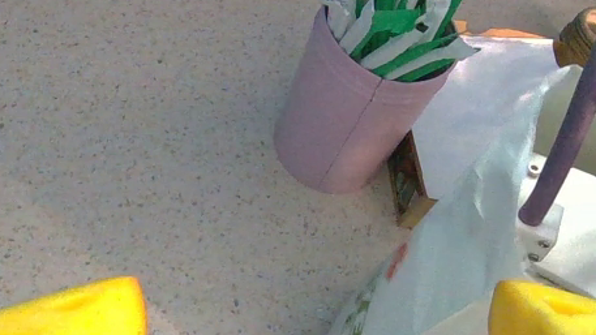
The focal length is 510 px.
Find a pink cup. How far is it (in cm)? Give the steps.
Pixel: (344, 117)
Edge pixels: (291, 86), (400, 140)
Size in the image = sqrt((400 - 291)**2 + (140 - 86)**2) = 122 px
Real size ~ 9.3 cm
Depth = focal length * real size / size in the image = 510 * 9.3 / 122 = 38.9 cm
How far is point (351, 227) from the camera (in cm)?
43.0
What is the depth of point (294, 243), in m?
0.409
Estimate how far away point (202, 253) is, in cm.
38.5
